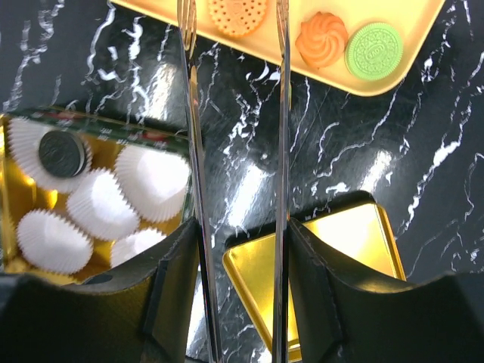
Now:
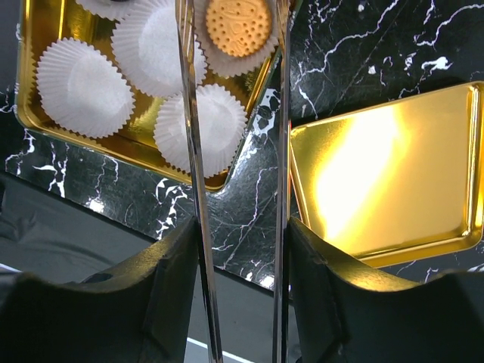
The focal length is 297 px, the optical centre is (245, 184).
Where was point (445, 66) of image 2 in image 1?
[345, 189]
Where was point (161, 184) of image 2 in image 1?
hidden
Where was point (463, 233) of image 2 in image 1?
hidden
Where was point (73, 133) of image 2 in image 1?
[49, 272]
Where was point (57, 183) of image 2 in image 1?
hidden
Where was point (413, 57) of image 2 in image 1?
[317, 185]
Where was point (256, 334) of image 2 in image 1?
out of view
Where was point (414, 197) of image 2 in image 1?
hidden
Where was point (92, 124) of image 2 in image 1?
[66, 259]
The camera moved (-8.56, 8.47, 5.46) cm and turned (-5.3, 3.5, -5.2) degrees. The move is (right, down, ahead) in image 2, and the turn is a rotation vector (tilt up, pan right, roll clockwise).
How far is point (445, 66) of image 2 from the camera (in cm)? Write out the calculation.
Match in image 1: (345, 189)
Lens distortion: small
Without the rotation = (345, 189) rotated by (5.3, -3.5, 5.2) degrees = (326, 170)
Shift in x = 326 − 445 = -119 px
Pixels from centre = 326 − 245 = 81 px
Depth = (focal length × move right − pixels from centre × move ahead) / shift = (297 × (-8.56) − 81 × 5.46) / (-119) = (-2542.32 − 442.26) / (-119) = -2984.58 / (-119) = 25.1 cm
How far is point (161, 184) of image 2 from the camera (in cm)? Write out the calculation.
Match in image 1: hidden, so can't triangulate
Estimated depth ≈ 30.3 cm
